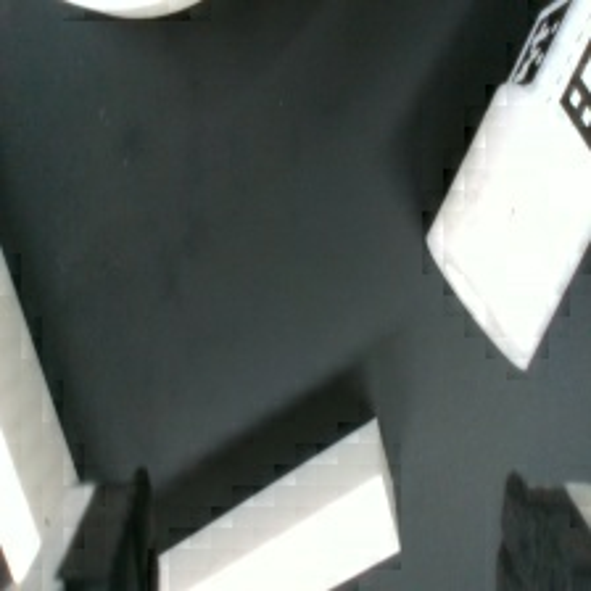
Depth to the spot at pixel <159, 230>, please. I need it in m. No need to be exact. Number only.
0.19
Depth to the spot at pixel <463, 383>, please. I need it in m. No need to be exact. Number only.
0.19
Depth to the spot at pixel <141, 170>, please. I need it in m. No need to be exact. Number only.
0.19
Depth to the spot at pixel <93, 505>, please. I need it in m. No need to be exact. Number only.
0.08
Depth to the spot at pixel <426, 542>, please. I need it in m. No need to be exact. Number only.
0.20
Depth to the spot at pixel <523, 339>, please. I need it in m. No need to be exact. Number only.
0.14
